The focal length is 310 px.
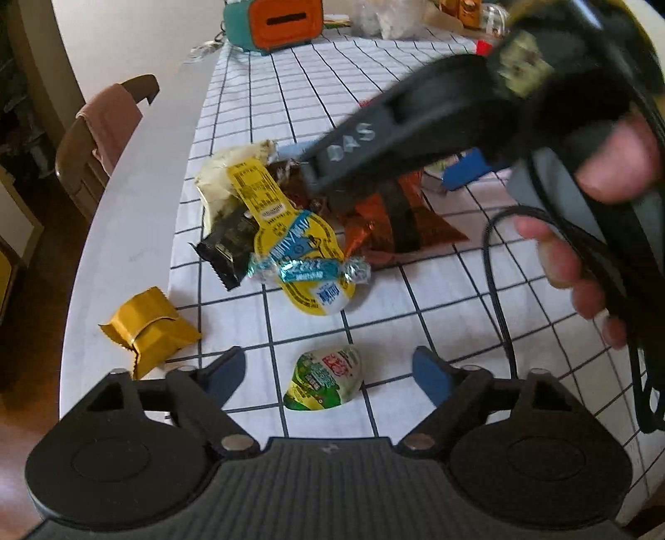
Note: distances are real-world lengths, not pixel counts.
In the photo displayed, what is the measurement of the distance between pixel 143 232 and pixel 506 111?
28.5 centimetres

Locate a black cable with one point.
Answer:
(494, 293)

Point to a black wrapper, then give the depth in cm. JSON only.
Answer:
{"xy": [224, 249], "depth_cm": 19.5}

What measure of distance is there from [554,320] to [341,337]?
157 mm

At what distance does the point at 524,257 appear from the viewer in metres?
0.21

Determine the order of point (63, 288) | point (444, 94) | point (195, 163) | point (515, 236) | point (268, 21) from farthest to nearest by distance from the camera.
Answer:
point (63, 288), point (268, 21), point (195, 163), point (515, 236), point (444, 94)

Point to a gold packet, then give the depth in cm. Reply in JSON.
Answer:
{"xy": [148, 330], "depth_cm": 16.8}

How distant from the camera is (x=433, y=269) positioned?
0.692 feet

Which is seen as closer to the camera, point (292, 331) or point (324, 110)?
point (292, 331)

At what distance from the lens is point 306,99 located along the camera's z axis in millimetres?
376

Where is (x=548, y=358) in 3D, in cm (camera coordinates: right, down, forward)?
(14.8, 5.6, 16.6)

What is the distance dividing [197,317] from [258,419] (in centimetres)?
8.1

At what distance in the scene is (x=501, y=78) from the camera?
2.77 inches

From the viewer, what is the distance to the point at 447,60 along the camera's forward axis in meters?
0.07

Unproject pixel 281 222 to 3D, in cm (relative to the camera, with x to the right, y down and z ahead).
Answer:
(-3.1, -3.4, 19.6)

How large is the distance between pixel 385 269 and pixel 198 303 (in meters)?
0.13

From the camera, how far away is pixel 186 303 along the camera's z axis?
0.20 metres

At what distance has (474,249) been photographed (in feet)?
0.72

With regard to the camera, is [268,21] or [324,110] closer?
[324,110]

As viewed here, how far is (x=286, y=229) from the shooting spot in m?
0.20

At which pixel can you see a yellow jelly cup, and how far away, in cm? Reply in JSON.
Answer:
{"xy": [299, 253], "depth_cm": 19.4}
